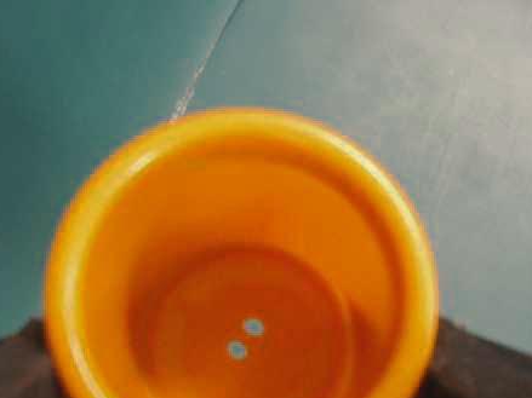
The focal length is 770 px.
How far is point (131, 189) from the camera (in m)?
0.115
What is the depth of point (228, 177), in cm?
12.6
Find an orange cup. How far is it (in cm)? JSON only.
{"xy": [242, 301], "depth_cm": 15.9}
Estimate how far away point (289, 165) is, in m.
0.120
